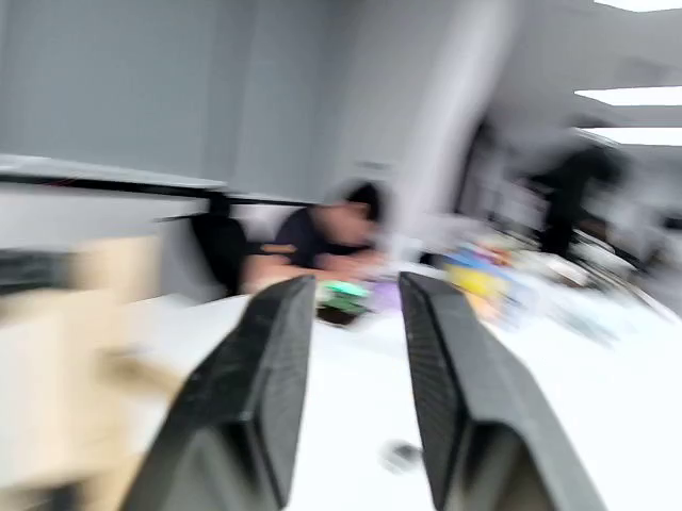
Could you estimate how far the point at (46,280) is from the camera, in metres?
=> 0.165 m.
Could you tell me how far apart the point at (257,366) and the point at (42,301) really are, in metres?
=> 0.141 m.
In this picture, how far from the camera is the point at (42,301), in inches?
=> 5.5 in.
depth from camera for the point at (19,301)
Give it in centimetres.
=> 13.4 cm.
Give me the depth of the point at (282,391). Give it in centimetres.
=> 6.6 cm.
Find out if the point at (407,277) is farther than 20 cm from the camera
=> No.
